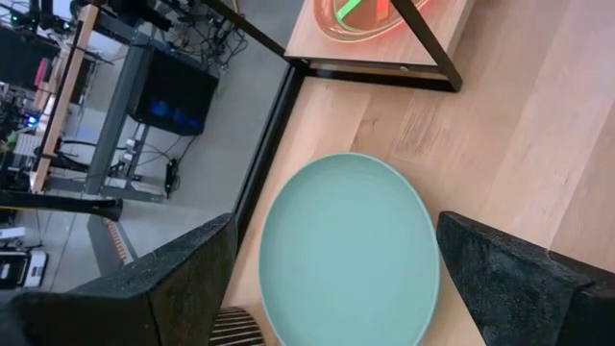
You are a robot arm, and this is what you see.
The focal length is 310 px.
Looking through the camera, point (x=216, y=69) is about 2.45 metres away.
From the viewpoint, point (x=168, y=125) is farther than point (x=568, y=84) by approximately 2.01 metres.
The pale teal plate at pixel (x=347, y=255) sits 0.30 metres from the camera.
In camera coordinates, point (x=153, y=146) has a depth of 2.79 metres.
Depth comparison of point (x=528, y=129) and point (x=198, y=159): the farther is point (x=198, y=159).
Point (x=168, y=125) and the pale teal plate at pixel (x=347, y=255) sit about 2.24 metres from each other.
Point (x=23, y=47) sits 2.08 metres from the camera.
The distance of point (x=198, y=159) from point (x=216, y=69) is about 0.73 metres.
